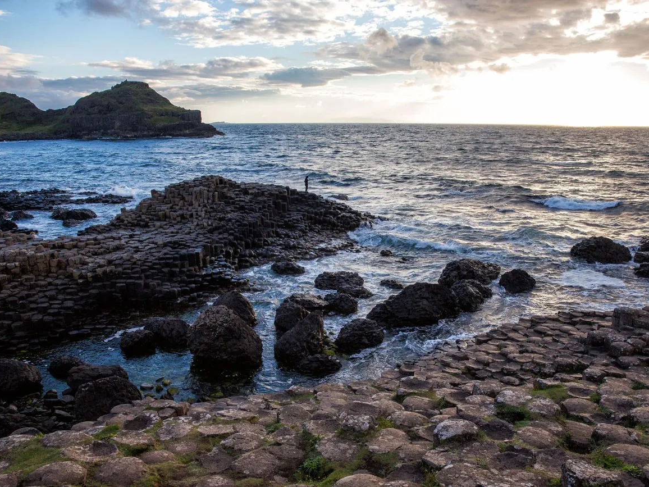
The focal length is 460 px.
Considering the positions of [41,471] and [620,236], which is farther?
[620,236]

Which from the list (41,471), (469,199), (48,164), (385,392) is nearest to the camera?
(41,471)

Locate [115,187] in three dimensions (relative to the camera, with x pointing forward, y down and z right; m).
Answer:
(44.60, -5.37, -19.94)

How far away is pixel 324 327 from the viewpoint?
569 inches

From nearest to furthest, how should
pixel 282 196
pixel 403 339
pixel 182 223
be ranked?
pixel 403 339 → pixel 182 223 → pixel 282 196

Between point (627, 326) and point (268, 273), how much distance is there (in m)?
13.5

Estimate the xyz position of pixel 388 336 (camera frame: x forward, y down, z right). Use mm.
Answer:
(14267, 2860, 1969)

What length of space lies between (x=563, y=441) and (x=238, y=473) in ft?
14.7

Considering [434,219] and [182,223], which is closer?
[182,223]

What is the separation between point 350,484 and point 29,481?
12.1 ft

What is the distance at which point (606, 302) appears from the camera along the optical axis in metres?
16.6

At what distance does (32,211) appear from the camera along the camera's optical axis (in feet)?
115

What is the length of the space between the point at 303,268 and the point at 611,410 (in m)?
15.1

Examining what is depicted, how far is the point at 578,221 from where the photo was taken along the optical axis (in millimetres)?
30702

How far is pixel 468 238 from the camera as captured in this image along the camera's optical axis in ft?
87.8

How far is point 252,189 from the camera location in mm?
31503

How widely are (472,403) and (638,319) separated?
24.8 feet

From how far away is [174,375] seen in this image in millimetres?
11922

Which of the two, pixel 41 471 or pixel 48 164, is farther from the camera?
pixel 48 164

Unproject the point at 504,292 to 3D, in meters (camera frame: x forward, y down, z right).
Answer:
(17.78, 1.91, 6.98)

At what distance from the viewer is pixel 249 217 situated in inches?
999

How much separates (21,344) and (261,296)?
25.4 feet

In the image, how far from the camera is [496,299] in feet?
56.3
